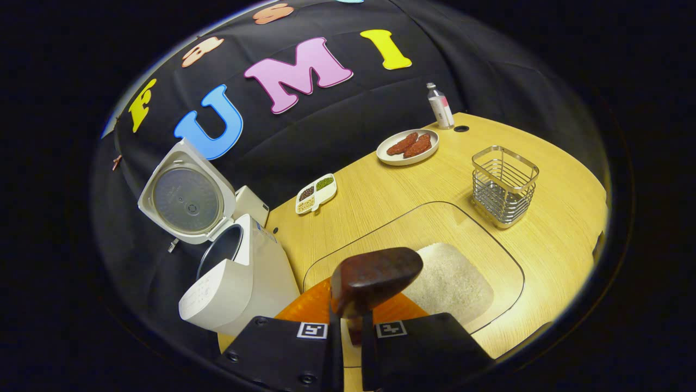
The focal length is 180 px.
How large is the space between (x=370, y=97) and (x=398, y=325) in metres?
0.734

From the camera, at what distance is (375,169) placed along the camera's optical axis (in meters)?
0.512

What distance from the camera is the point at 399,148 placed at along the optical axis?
1.651ft

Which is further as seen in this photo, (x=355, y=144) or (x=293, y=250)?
(x=355, y=144)

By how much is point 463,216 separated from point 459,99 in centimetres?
82.9

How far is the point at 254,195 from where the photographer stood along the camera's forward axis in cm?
60.0

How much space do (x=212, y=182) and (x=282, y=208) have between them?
34.0cm

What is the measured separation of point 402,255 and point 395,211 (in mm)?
288

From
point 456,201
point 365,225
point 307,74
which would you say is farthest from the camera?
point 307,74

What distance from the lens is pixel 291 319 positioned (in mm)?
70

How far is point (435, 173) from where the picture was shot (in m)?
0.365

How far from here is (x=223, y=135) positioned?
50.5 cm

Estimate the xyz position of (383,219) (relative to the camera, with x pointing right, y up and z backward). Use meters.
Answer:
(0.072, -0.041, -0.344)

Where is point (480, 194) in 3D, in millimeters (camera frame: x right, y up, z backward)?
(214, 12, -221)

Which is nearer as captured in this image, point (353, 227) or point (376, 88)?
point (353, 227)

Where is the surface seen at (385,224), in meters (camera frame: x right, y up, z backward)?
(0.072, -0.052, -0.331)

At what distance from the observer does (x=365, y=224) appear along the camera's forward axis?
0.359 metres

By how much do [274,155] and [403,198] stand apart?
0.523 meters

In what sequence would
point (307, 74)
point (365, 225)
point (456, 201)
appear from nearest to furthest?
point (456, 201) < point (365, 225) < point (307, 74)

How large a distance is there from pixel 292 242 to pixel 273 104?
547mm

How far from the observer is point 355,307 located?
7.1cm

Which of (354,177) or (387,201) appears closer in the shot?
(387,201)

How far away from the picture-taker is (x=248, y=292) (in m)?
0.154
